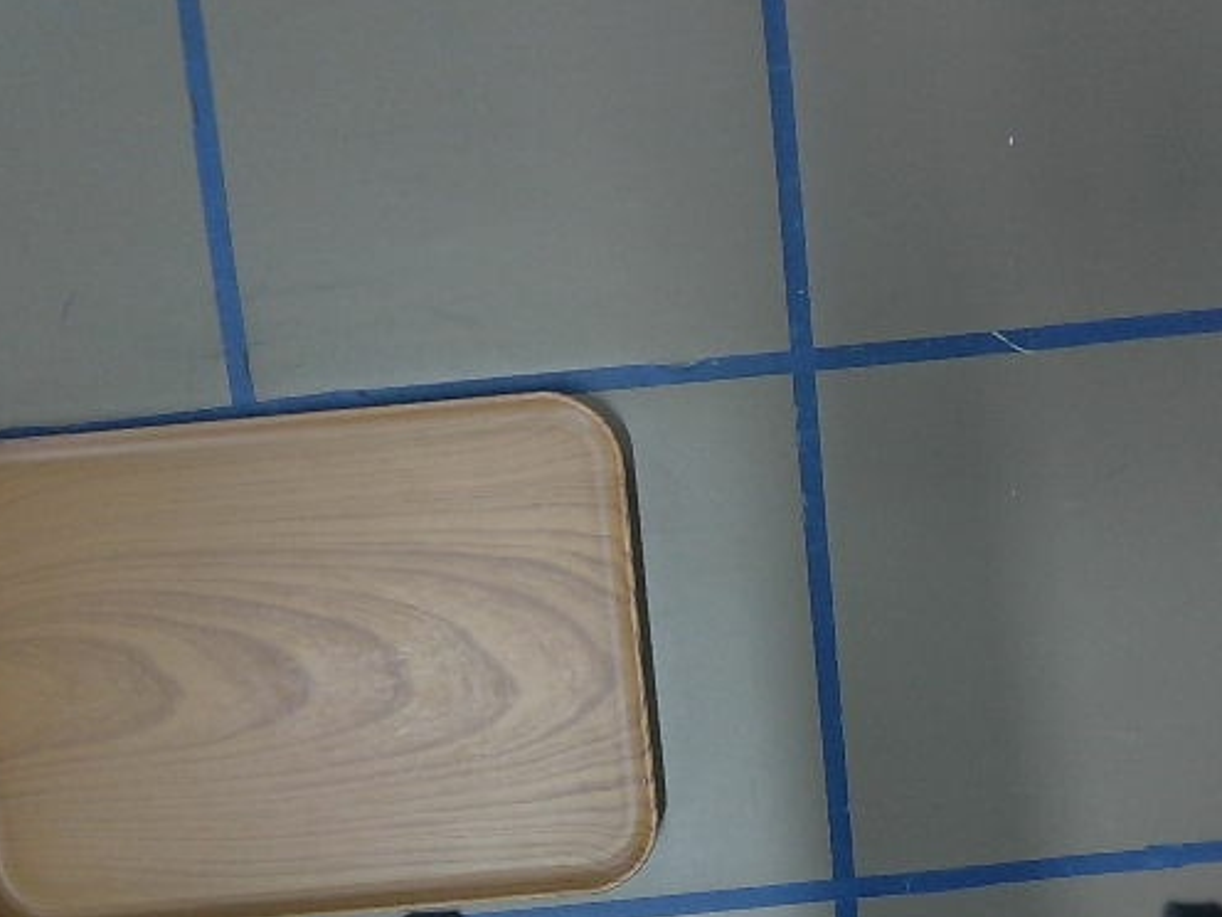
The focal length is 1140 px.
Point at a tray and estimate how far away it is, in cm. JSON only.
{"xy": [279, 664], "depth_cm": 50.9}
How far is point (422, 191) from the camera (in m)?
0.49
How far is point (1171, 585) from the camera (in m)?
0.51
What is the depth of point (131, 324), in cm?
49.2
